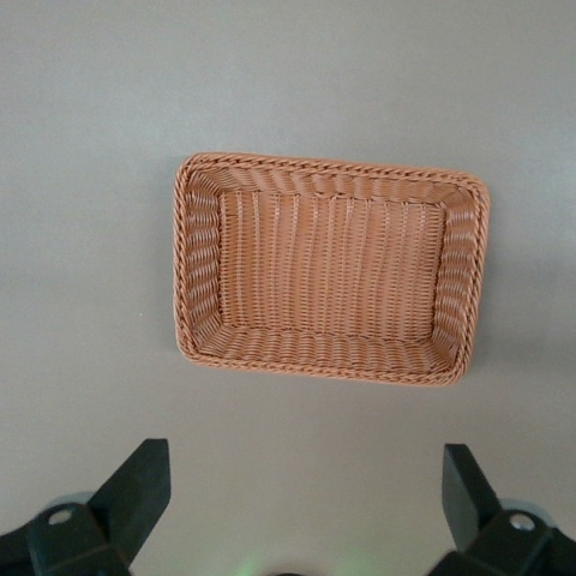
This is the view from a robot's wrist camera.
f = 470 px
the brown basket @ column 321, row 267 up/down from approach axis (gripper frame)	Up: 2.3 inches.
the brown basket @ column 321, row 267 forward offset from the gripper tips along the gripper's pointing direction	16.7 inches.
